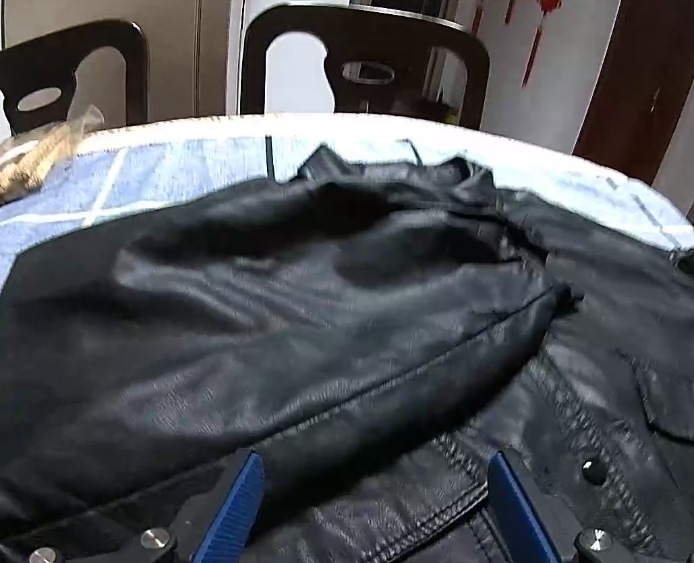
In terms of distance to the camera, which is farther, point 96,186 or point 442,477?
point 96,186

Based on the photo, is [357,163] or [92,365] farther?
[357,163]

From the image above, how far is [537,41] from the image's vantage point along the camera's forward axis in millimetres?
2186

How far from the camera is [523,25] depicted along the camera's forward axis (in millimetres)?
2280

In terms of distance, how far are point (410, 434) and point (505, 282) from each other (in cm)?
12.3

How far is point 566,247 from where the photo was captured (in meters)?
0.326

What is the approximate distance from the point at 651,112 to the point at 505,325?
10.329 feet

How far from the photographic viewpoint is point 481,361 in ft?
0.634

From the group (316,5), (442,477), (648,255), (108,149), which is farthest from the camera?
(316,5)

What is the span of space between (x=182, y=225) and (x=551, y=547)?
0.221 meters

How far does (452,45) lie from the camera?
1.969 ft

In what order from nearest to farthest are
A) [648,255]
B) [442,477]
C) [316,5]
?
[442,477]
[648,255]
[316,5]

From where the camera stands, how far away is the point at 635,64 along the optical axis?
6.268 ft

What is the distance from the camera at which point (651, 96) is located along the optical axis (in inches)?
83.64

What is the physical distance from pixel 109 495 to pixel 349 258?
0.580 ft

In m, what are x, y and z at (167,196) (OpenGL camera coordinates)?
(-0.154, 0.077, -0.331)

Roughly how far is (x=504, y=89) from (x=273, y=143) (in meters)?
2.806

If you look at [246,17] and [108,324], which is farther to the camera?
[246,17]

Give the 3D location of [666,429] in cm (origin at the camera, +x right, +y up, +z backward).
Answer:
(18.7, -8.0, -17.8)

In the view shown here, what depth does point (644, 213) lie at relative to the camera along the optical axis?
46.4 centimetres

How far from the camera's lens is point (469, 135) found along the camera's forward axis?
567 millimetres

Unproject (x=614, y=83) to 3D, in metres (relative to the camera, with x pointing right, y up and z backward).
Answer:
(1.597, 1.310, -1.972)

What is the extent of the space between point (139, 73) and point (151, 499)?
2.188ft
